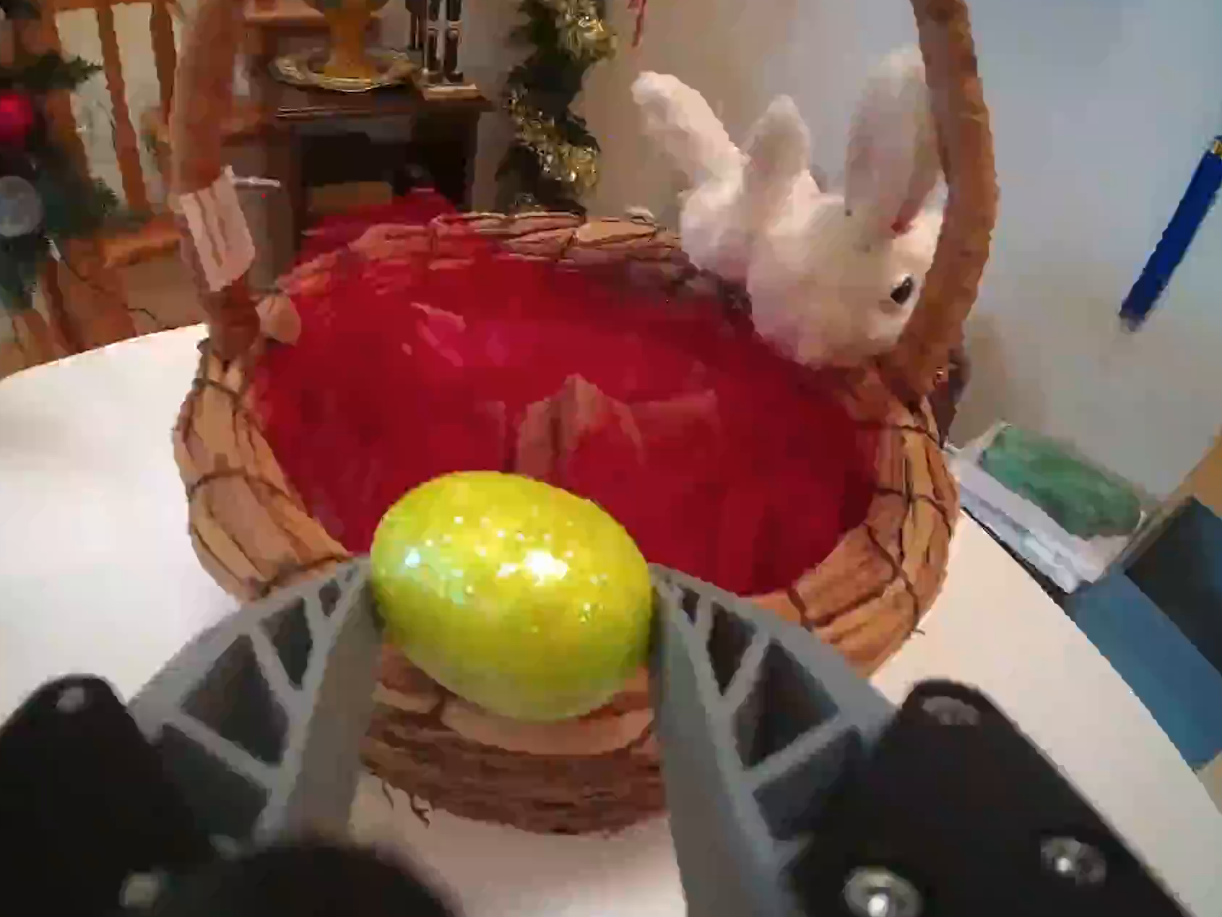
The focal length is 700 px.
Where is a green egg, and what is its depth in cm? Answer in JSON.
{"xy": [513, 608], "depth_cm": 9.3}
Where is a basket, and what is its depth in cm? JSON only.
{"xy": [887, 523], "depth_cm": 18.5}
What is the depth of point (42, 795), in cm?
5.5
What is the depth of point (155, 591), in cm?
27.9
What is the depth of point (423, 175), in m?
1.19
